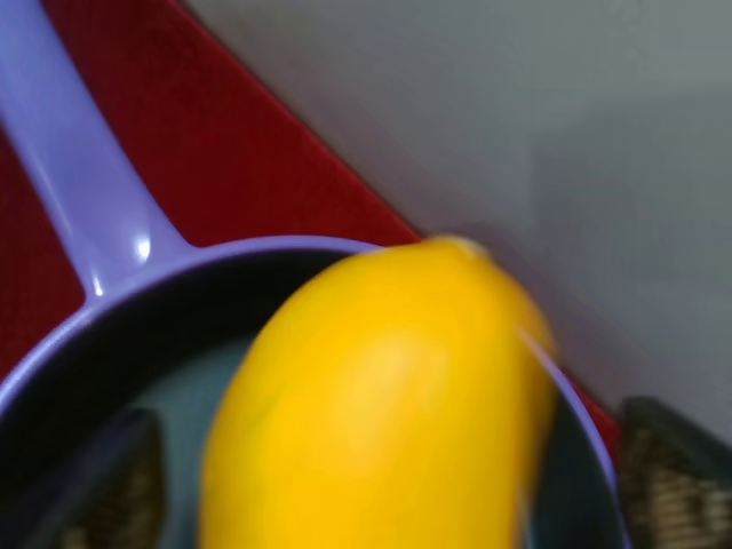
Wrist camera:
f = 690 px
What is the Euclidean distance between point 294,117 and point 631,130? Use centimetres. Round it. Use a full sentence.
The distance of point 294,117 from point 631,130 is about 10 centimetres.
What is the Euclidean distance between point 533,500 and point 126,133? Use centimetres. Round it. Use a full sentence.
The distance of point 533,500 from point 126,133 is about 15 centimetres.
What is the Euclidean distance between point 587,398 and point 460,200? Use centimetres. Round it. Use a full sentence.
The distance of point 587,398 from point 460,200 is about 8 centimetres.
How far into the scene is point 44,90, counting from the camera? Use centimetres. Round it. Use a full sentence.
From the lens, point 44,90 is about 18 centimetres away.
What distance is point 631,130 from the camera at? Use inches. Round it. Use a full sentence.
Along the camera's viewing axis, point 631,130 is 6 inches out.
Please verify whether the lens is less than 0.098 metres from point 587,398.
no
